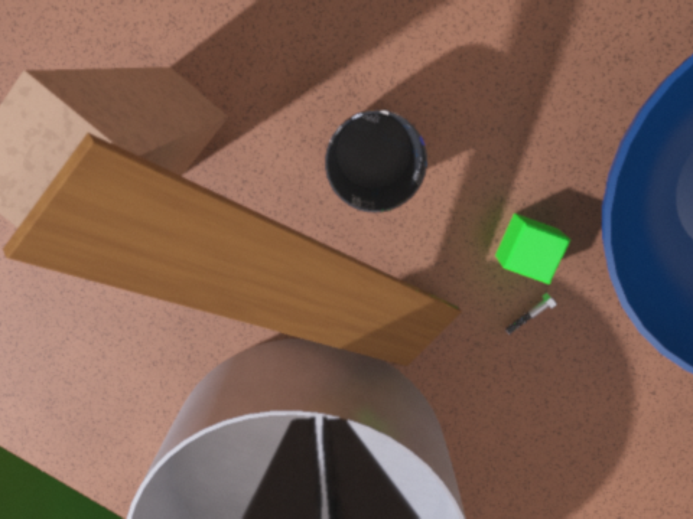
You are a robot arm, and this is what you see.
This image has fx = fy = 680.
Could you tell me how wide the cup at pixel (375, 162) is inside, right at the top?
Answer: 4.5 cm
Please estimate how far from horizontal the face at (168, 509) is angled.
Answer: 89°
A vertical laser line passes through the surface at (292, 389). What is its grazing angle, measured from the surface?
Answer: 0°
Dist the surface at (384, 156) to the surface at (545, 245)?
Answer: 9.2 cm
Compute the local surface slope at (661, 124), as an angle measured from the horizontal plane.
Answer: 40°
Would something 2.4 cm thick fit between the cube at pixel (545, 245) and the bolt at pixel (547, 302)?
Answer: no
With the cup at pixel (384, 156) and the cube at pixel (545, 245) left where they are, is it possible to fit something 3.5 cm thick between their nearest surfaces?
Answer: yes
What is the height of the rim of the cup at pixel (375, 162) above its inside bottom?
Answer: 4.0 cm
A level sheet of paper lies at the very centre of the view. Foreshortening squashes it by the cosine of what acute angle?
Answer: 16°
